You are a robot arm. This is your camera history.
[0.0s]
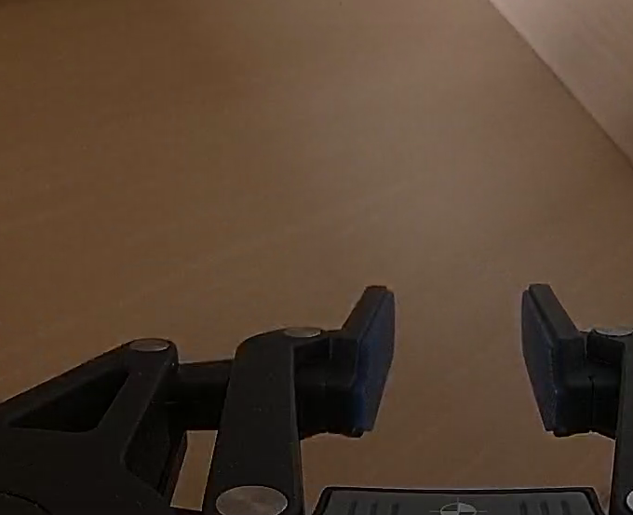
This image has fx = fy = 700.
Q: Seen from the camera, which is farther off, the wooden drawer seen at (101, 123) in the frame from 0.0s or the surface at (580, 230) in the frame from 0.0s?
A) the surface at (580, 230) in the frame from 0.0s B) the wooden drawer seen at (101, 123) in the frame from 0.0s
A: A) the surface at (580, 230) in the frame from 0.0s
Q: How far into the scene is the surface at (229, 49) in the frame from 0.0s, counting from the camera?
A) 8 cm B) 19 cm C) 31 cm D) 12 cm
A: C) 31 cm
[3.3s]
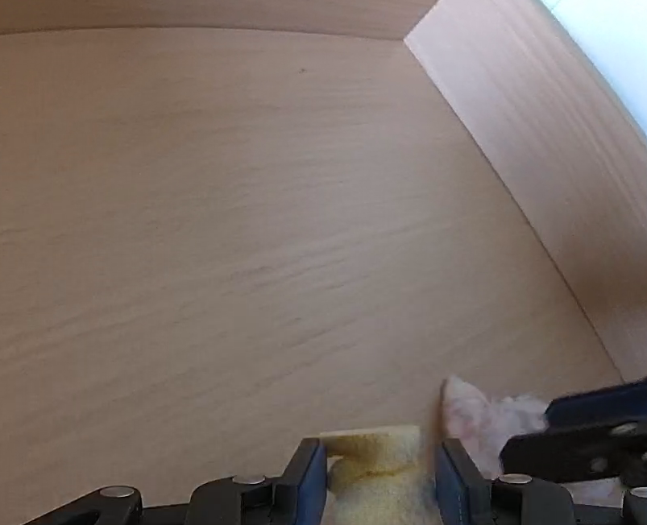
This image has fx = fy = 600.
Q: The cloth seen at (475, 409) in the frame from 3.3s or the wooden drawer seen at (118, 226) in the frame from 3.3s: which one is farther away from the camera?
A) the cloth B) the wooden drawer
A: A) the cloth
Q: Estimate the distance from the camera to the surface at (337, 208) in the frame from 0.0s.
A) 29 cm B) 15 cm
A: A) 29 cm
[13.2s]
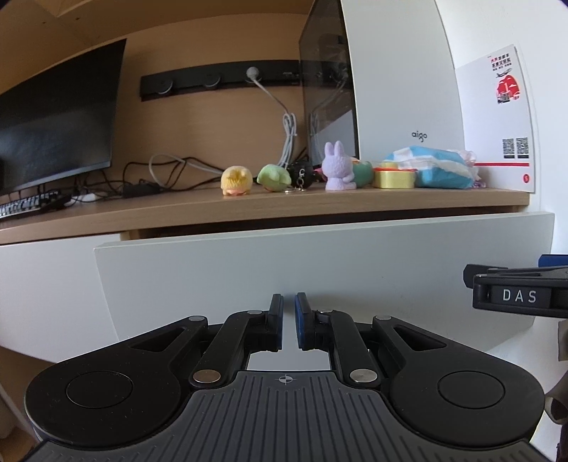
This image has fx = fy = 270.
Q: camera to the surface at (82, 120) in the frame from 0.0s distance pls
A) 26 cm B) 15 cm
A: A) 26 cm
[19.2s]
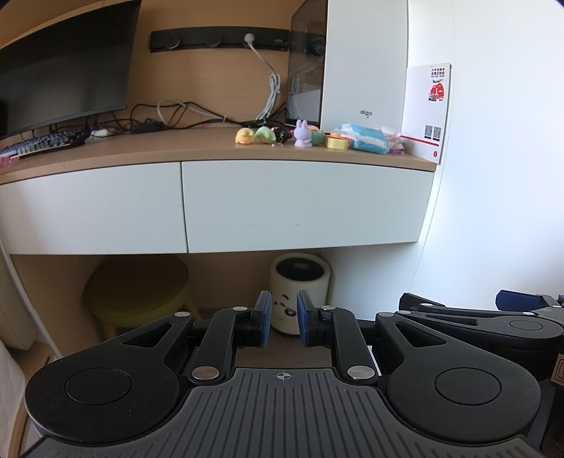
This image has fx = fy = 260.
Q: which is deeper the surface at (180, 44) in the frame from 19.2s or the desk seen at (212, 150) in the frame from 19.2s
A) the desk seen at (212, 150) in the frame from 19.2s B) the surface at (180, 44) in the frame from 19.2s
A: B) the surface at (180, 44) in the frame from 19.2s
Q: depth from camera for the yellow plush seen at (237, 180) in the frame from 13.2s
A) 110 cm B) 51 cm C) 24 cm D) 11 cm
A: C) 24 cm
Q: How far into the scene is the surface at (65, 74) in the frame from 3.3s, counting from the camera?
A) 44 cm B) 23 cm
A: B) 23 cm
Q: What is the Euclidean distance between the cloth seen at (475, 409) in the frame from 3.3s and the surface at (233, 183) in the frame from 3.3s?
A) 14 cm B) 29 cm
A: A) 14 cm
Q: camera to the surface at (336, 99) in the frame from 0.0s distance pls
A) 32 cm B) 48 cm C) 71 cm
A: A) 32 cm
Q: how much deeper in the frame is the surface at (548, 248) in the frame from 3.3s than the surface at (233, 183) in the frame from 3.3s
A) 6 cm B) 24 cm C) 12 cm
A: C) 12 cm
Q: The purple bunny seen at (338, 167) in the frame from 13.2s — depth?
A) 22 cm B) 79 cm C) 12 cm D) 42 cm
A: A) 22 cm
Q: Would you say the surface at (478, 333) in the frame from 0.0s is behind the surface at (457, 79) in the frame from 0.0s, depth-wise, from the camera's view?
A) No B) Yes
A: A) No
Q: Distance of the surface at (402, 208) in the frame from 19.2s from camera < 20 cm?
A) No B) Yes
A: A) No
